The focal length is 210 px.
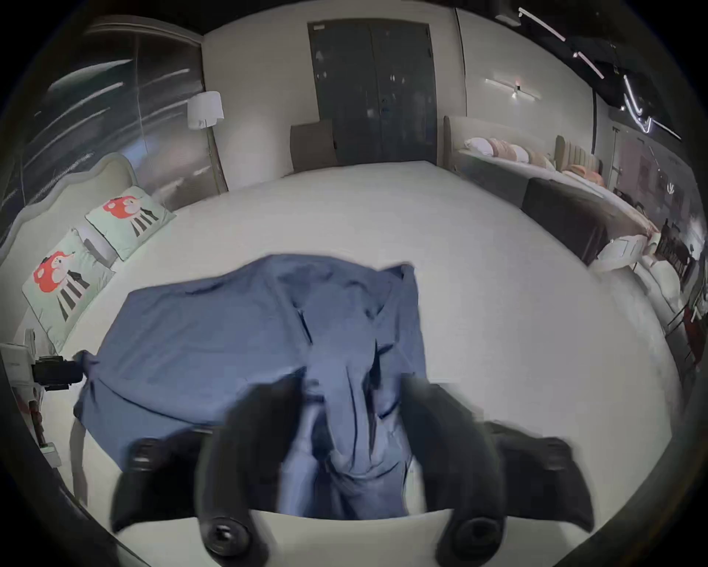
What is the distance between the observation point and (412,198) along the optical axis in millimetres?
517

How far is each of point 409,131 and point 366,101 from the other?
652mm

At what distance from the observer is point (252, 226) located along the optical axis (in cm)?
48.2

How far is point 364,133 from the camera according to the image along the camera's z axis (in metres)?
2.098

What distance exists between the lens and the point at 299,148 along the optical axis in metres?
1.479

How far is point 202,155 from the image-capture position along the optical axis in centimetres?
165.8

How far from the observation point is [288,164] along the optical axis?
86.55 inches

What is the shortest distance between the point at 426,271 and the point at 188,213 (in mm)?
1165

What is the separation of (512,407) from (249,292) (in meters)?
0.320

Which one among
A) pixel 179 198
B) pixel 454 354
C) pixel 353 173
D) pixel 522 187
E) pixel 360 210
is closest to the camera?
pixel 454 354

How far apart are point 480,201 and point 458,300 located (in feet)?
1.409

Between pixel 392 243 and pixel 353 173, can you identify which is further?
pixel 353 173

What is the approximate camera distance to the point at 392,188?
1.971ft

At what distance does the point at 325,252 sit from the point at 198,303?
0.222 metres

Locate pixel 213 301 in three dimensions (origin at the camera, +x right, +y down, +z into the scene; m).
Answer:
(-0.201, 0.024, 0.256)

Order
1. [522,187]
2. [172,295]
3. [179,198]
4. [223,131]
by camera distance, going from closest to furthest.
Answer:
[172,295], [522,187], [179,198], [223,131]

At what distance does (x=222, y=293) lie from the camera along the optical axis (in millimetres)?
266

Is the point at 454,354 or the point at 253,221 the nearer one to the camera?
the point at 454,354

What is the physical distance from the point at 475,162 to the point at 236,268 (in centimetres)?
236.6

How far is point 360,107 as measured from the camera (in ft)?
6.177

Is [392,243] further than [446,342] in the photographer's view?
Yes

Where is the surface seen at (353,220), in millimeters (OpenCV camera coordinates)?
(-2, -134, 428)

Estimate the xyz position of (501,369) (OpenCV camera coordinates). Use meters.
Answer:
(0.145, 0.083, 0.162)
